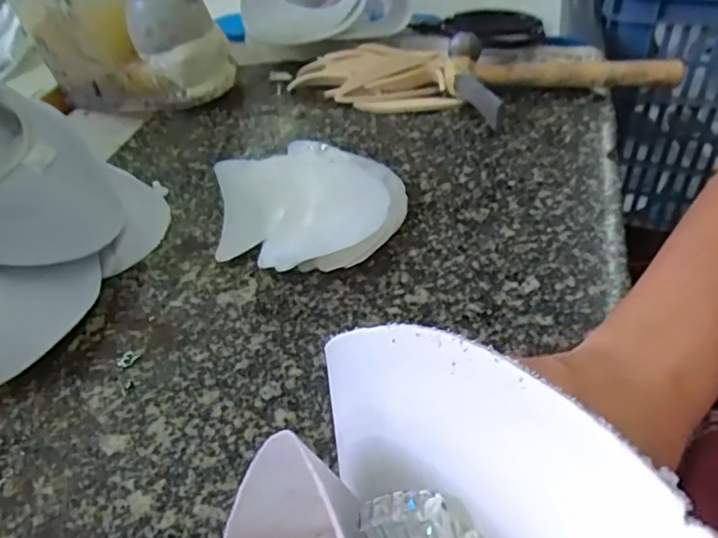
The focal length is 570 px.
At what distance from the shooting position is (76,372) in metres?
0.298

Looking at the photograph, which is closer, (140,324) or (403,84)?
(140,324)

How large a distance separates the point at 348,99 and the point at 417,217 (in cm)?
17.2

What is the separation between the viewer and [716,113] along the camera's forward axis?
67.6cm

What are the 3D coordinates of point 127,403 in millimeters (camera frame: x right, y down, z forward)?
(-116, 68, 282)

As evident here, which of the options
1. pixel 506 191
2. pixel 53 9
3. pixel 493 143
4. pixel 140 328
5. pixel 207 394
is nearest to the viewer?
pixel 207 394

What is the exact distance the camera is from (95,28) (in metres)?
0.493

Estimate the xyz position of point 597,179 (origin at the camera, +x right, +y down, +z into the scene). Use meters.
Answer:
(0.159, -0.060, 0.387)

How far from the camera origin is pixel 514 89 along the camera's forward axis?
18.80 inches

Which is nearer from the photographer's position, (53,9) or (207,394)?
(207,394)

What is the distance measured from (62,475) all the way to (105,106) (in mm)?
405

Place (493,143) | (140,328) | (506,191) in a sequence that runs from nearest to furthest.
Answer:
(140,328) → (506,191) → (493,143)

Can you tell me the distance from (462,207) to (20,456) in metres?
0.286

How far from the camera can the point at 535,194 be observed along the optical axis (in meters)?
0.382

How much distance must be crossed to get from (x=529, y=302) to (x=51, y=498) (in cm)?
25.3

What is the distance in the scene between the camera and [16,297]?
303mm

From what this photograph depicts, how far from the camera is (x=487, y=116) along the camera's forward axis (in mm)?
450

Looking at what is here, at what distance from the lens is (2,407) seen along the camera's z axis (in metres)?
0.285

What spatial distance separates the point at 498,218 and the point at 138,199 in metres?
0.244

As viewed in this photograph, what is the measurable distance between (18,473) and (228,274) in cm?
14.8

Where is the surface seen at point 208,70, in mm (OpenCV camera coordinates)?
(-130, -172, 487)

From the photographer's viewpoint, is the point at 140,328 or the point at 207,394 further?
the point at 140,328

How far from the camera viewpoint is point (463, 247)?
0.348m
